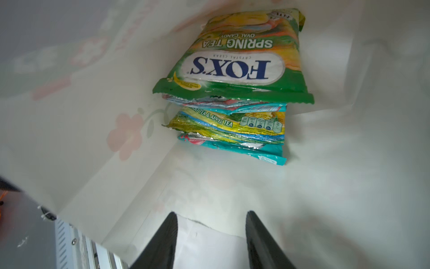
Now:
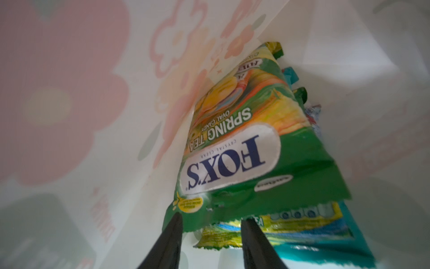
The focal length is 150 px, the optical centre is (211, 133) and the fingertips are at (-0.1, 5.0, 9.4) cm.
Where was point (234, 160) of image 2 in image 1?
[242, 69]
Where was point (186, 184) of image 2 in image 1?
[188, 69]
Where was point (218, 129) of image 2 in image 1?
[239, 42]
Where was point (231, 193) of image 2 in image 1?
[231, 88]
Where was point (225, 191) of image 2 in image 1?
[226, 86]
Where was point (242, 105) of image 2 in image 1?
[267, 37]
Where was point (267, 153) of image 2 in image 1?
[271, 74]
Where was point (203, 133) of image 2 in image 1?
[222, 39]
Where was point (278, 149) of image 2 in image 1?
[280, 75]
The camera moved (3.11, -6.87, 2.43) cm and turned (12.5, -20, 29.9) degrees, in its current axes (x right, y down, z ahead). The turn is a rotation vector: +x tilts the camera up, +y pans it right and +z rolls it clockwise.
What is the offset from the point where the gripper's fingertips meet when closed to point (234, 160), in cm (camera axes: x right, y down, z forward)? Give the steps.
Match in image 1: (242, 69)
Lens distortion: small
Without the rotation = (242, 69) rotated by (-12.5, 20, -29.9) degrees = (265, 79)
Parallax in y = 79 - 160 = -81 px
Pixels from centre = 79 - 133 = -54 px
Depth = (focal length * move down - pixels from centre * move ahead) / parallax = (150 * (-6.87) - (-54) * 2.43) / (-81) = (-1030.5 - (-131.22)) / (-81) = -899.28 / (-81) = 11.1 cm
Right of the camera ≈ 1.7 cm
Down from the camera ≈ 1.8 cm
From the fingertips = (right, down, depth) - fingertips = (1.7, 1.8, 11.1) - (-0.1, 5.0, 9.4) = (1.8, -3.2, 1.7) cm
If I closed now, would that point be between the fingertips? no
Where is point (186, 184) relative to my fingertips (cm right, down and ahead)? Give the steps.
Match in image 1: (188, 69)
Lens distortion: small, but non-square pixels can throw off triangulation
Depth ≈ 12.7 cm
Right of the camera ≈ -2.1 cm
Down from the camera ≈ 4.0 cm
From the fingertips = (right, down, depth) - fingertips = (-2.1, 4.0, 12.7) - (-0.1, 5.0, 9.4) = (-2.0, -1.0, 3.3) cm
If I closed now, would that point be between the fingertips? no
